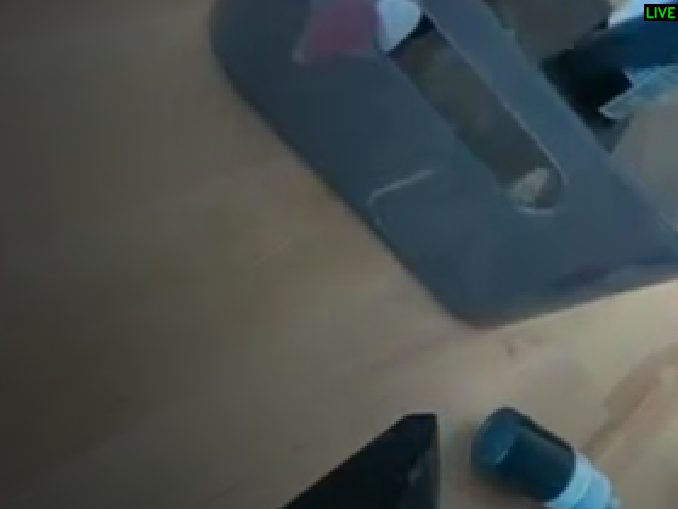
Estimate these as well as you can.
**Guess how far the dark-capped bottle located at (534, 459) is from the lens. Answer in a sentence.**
I'd estimate 214 millimeters.

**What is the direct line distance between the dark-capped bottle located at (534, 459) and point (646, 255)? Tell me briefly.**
Just about 68 millimeters.

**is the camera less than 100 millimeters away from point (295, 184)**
no

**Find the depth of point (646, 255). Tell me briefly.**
178 millimeters from the camera.

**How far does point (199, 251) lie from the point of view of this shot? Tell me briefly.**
Approximately 208 millimeters.

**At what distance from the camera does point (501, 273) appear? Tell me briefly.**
Close to 210 millimeters.

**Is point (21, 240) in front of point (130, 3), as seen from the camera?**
yes

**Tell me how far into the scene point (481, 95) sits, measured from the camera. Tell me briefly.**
181 millimeters, roughly.

